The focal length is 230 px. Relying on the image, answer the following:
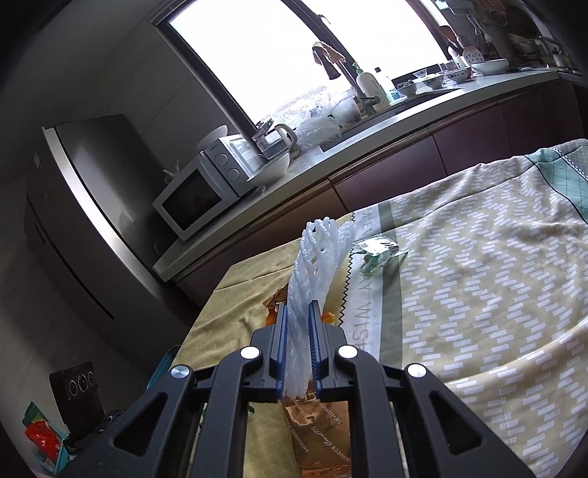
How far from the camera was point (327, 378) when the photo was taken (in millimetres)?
68

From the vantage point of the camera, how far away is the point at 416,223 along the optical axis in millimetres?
292

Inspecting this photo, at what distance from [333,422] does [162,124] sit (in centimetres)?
145.8

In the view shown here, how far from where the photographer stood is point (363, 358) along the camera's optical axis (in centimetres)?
7.2

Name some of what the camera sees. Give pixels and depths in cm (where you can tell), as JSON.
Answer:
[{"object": "small silvery wrapper", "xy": [378, 249], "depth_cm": 26.3}, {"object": "bright window", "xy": [294, 55]}, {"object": "large white foam net sleeve", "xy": [312, 272]}]

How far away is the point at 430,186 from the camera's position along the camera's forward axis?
0.31 meters

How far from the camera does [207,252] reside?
0.76 m

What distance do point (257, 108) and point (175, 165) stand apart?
55.2cm

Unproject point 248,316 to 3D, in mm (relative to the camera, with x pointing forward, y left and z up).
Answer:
(365, 79, -102)

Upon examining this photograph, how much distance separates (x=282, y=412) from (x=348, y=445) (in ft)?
0.29

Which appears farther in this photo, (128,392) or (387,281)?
(128,392)

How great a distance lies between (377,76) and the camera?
80.1 cm

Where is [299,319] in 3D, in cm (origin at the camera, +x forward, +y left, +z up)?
(11.8, -0.2, -3.5)

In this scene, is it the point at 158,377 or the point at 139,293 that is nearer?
the point at 158,377

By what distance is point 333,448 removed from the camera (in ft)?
0.41

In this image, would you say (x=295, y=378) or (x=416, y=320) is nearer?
(x=295, y=378)

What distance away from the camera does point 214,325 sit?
404mm

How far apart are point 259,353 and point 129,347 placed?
1.54m
